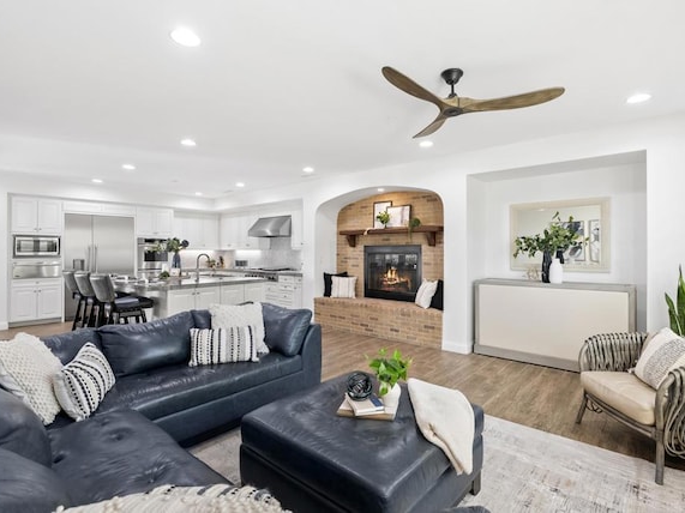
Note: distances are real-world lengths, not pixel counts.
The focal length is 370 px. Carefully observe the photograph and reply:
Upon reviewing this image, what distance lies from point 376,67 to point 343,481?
7.99ft

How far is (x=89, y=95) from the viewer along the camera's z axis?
3076mm

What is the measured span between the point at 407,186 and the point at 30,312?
6736mm

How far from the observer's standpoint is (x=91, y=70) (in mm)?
2656

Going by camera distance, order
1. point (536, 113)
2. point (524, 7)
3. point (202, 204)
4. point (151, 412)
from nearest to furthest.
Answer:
point (524, 7) < point (151, 412) < point (536, 113) < point (202, 204)

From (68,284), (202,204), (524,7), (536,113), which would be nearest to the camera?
(524,7)

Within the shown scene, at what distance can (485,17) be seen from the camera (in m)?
1.97

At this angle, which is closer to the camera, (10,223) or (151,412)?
(151,412)

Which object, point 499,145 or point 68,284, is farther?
point 68,284

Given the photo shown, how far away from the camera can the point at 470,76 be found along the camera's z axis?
8.63 feet

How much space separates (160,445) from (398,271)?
475cm

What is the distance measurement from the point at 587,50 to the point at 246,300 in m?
5.01

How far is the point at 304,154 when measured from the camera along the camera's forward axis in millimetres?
4800

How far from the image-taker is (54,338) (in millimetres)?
2522

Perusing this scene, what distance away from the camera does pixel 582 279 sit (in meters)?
4.38

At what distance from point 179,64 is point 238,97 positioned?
23.5 inches

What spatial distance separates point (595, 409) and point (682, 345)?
2.46 feet

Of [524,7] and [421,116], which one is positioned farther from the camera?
[421,116]

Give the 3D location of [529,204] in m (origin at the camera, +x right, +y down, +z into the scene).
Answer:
(2.42, -0.67, 4.72)

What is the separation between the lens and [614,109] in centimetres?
317

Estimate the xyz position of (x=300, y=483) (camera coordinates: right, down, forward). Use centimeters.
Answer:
(-19, 102, 169)

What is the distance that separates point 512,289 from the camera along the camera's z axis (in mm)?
4335

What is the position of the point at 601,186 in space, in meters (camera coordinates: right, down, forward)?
(2.99, -0.81, 4.18)
